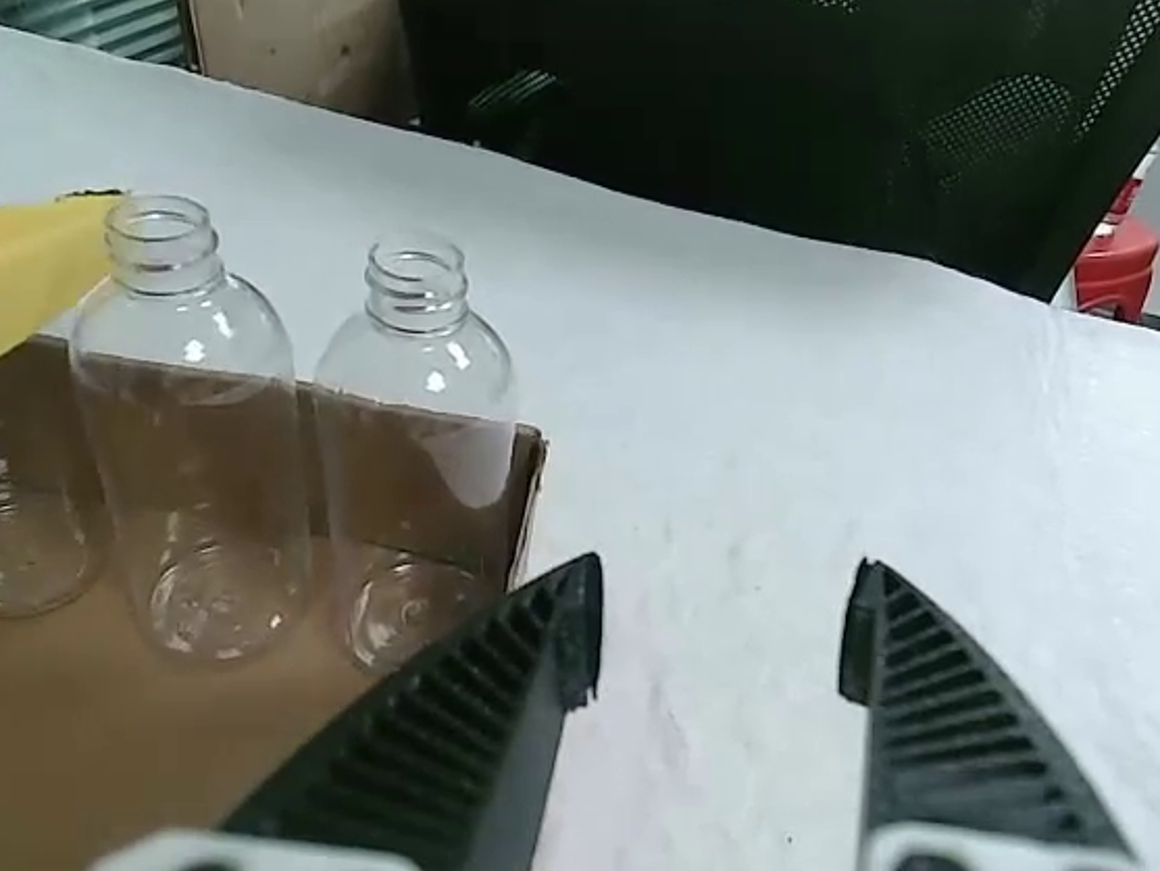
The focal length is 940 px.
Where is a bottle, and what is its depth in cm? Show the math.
Location: (178, 346)
Edge pixels: (94, 445), (294, 405)
Apparent span = sqrt((294 - 94)^2 + (445 - 405)^2) = 204 px
Real span ≈ 4.1 cm
Distance = focal length * real span / apparent span = 940 * 4.1 / 204 = 18.9 cm
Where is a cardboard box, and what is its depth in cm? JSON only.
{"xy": [113, 742], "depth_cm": 21.2}
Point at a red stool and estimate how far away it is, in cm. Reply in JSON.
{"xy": [1113, 271], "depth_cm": 125.6}
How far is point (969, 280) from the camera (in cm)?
44.1
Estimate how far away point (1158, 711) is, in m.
0.268
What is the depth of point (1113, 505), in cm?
33.4
